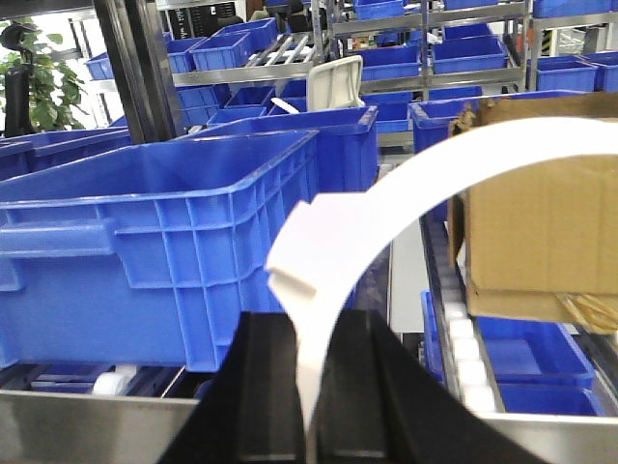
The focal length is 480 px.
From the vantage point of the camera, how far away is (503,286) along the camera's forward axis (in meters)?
0.459

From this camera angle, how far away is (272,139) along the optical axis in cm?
76.4

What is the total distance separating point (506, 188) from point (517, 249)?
0.197 ft

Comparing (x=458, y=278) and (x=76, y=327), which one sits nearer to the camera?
(x=76, y=327)

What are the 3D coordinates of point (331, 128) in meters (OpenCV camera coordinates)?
(0.041, -0.143, 0.764)

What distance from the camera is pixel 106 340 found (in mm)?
437

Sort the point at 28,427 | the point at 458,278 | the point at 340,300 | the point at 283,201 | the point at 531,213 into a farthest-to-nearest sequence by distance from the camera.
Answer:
the point at 458,278 > the point at 283,201 > the point at 531,213 > the point at 28,427 > the point at 340,300

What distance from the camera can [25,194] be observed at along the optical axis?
561mm

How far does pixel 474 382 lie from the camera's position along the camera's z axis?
0.387m

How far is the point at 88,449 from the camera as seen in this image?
38.3cm

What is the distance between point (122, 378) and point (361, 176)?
0.493m

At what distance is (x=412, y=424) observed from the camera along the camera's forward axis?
2.88 inches

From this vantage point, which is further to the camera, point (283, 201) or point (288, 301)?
point (283, 201)

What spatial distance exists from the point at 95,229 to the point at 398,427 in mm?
359

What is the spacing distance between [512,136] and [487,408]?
307 millimetres

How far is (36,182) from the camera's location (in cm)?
57.9

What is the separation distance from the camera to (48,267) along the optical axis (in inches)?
16.62

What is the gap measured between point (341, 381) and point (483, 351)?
388mm

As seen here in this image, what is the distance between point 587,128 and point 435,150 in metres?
0.040

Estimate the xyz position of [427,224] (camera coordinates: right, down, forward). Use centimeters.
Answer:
(19.9, 1.3, 78.2)

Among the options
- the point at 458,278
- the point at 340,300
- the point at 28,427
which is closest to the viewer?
the point at 340,300

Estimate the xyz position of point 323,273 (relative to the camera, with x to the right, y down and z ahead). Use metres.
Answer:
(0.003, 0.011, 0.096)

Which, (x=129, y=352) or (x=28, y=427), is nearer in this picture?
(x=28, y=427)
